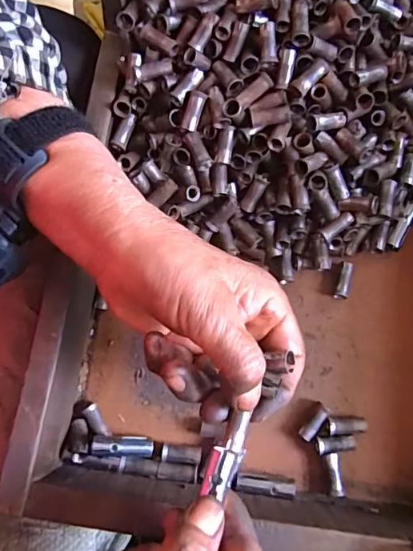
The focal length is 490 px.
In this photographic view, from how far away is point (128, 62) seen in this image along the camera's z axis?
31.5 centimetres

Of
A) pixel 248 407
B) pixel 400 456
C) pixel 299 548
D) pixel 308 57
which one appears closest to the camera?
pixel 248 407

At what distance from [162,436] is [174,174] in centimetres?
17.2

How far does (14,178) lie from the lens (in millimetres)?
254

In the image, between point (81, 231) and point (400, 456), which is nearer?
point (81, 231)

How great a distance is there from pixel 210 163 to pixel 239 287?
102 mm

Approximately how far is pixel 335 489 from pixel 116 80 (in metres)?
0.30

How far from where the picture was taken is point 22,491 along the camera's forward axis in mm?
278

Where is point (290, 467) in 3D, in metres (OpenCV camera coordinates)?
(0.055, 0.122, 0.322)

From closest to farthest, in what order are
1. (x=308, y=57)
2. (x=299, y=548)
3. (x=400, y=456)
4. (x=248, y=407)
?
1. (x=248, y=407)
2. (x=299, y=548)
3. (x=308, y=57)
4. (x=400, y=456)

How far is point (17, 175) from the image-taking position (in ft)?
0.83

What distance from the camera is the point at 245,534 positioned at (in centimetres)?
23.3

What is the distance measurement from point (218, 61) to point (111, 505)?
0.882 ft

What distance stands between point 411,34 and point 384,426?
0.27 metres

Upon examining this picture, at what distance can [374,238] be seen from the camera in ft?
1.08

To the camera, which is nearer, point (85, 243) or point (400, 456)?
point (85, 243)

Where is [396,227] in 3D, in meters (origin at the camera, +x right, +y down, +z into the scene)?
(0.133, -0.034, 0.335)

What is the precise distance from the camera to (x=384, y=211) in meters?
0.31

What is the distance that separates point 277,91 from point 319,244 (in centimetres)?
10.3

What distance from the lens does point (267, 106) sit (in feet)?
0.99

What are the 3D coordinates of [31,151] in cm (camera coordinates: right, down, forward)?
(-9.0, -6.4, 25.5)

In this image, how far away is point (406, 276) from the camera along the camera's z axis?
0.34m

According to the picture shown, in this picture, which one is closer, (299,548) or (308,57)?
(299,548)
